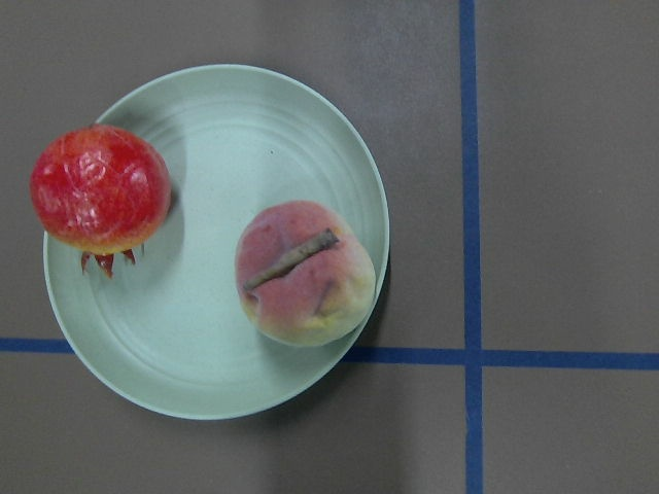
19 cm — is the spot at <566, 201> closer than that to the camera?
No.
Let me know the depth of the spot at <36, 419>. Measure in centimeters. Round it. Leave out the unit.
33
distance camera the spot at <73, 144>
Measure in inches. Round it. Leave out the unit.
11
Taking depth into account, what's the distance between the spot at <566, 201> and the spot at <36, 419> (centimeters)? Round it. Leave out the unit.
39
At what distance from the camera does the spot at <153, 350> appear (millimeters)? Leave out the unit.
317
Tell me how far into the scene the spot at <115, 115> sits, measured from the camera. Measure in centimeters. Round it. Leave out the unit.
32
